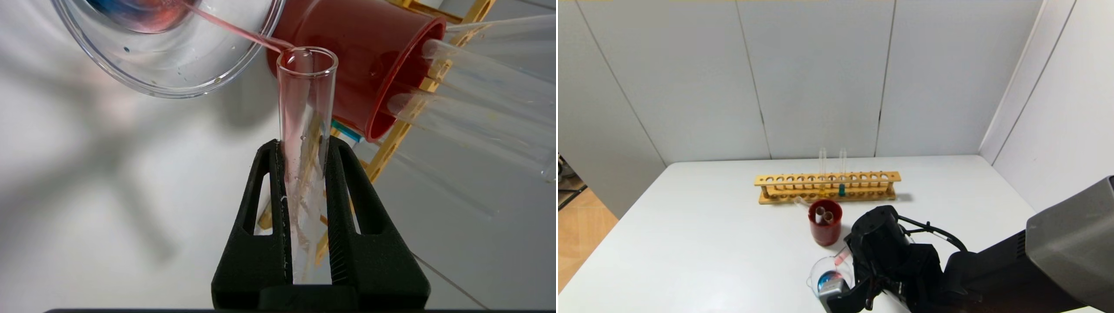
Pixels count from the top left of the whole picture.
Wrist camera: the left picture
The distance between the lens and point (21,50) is 98mm.
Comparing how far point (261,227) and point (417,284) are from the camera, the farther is point (261,227).
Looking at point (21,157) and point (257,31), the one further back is point (257,31).
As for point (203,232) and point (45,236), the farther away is point (203,232).
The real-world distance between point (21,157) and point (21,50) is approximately 45mm.
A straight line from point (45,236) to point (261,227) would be 251mm long.
